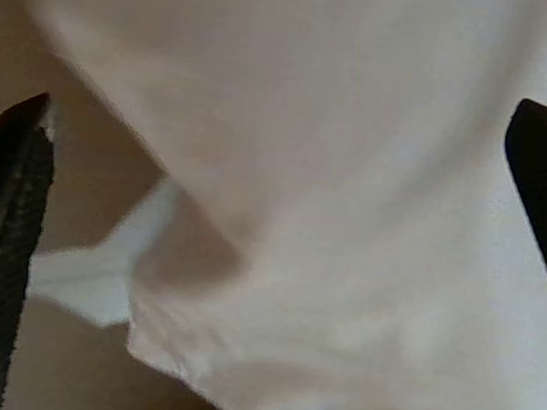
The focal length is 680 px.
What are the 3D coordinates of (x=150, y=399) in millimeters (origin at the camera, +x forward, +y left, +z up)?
(788, 141, -222)

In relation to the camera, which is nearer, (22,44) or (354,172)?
(354,172)

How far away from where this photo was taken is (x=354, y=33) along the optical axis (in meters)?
0.22

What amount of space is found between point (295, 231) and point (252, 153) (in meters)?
0.04

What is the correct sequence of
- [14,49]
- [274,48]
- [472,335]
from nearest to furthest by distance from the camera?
[274,48], [472,335], [14,49]

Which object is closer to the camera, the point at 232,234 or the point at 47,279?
the point at 232,234

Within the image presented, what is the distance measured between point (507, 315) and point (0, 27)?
576mm

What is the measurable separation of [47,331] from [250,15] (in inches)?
22.67

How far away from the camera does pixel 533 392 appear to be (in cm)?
32.1

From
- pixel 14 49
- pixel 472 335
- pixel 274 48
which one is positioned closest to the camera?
pixel 274 48

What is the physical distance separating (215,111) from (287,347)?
129 mm

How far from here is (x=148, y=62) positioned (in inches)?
10.24

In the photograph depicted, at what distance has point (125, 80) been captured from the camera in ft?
0.90

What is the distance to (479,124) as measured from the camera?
0.24m

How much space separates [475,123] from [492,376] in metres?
0.14

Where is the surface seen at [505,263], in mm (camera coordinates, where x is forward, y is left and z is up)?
(274, -91, -23)

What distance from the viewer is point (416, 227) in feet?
0.85

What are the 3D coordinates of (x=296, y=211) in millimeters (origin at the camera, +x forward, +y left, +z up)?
(258, -9, -2)

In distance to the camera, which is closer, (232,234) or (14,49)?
(232,234)

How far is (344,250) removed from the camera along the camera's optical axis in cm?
26.6

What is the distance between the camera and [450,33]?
22.3 cm

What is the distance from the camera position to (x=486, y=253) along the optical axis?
0.27 metres
